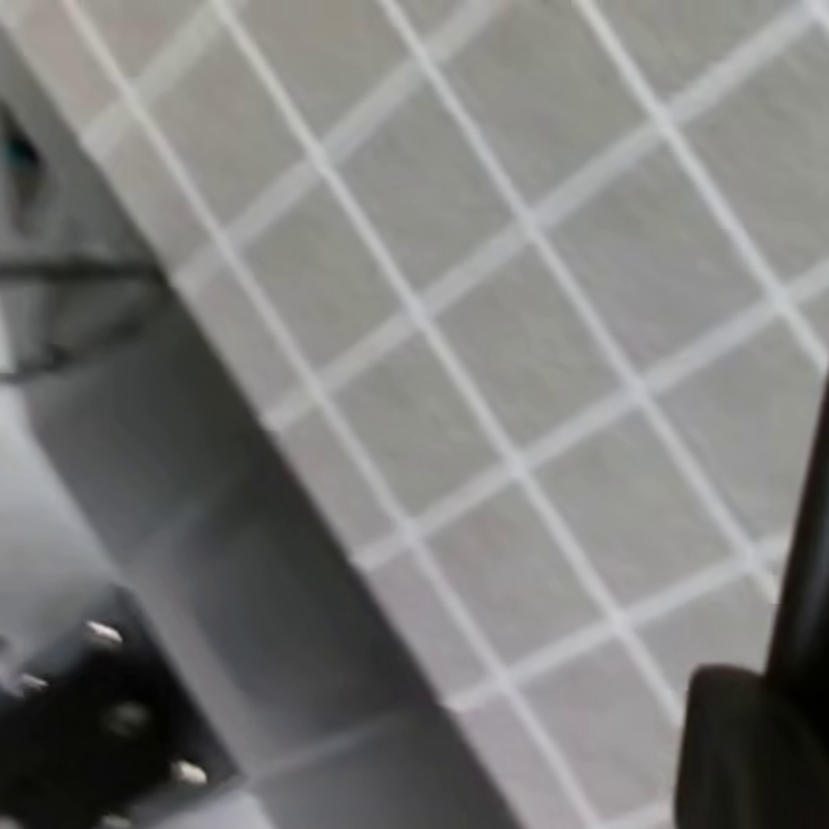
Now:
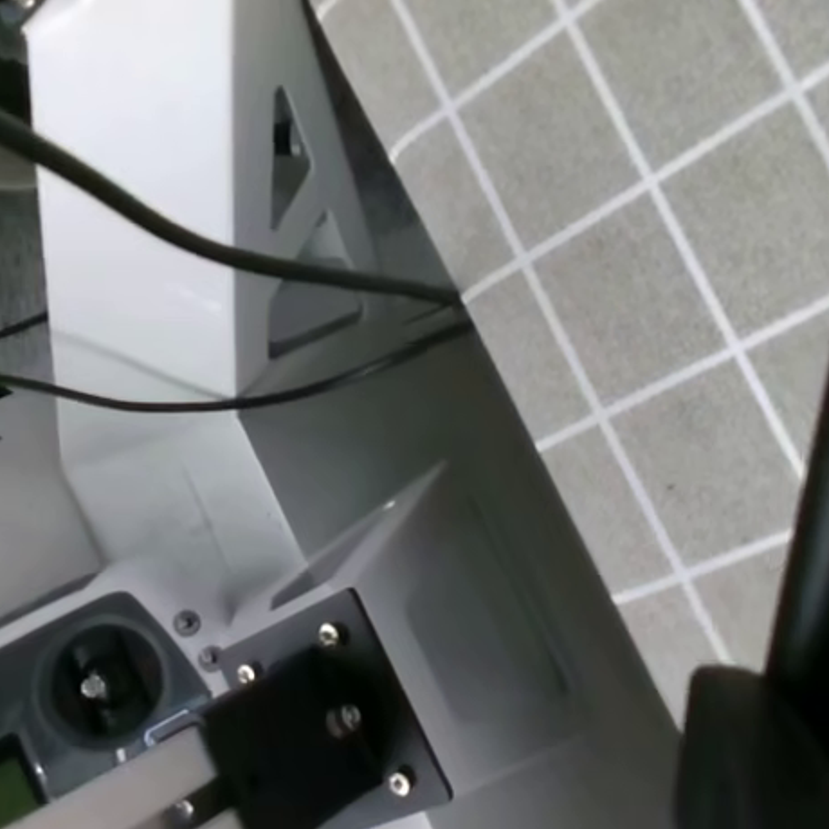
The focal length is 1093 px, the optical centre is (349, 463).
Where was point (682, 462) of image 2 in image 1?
[391, 424]
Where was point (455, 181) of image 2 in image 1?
[149, 174]
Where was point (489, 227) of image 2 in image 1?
[188, 217]
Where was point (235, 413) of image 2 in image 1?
[17, 426]
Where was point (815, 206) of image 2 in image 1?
[462, 167]
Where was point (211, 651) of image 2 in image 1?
[18, 668]
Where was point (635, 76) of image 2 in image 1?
[290, 57]
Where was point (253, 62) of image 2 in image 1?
out of view
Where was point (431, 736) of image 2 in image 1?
[221, 723]
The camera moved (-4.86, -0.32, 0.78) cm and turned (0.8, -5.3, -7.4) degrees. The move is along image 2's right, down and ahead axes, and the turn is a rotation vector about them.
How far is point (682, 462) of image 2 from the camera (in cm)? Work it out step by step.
In image 1: (391, 424)
Lens distortion: small
Without the rotation = (391, 424) rotated by (-0.8, 5.3, 7.4) degrees = (496, 451)
Parallax in x = 496 - 682 = -186 px
Pixels from centre = 496 - 349 = 147 px
Depth = (focal length * move right - pixels from centre * move ahead) / parallax = (1093 * (-4.86) - 147 * 0.78) / (-186) = (-5311.98 - 114.66) / (-186) = -5426.64 / (-186) = 29.2 cm
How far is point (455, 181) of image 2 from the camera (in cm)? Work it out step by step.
In image 1: (149, 174)
Lens distortion: small
Without the rotation = (149, 174) rotated by (-0.8, 5.3, 7.4) degrees = (289, 177)
Parallax in x = 289 - 455 = -166 px
Pixels from centre = 289 - 349 = -60 px
Depth = (focal length * move right - pixels from centre * move ahead) / parallax = (1093 * (-4.86) - (-60) * 0.78) / (-166) = (-5311.98 - (-46.8)) / (-166) = -5265.18 / (-166) = 31.7 cm
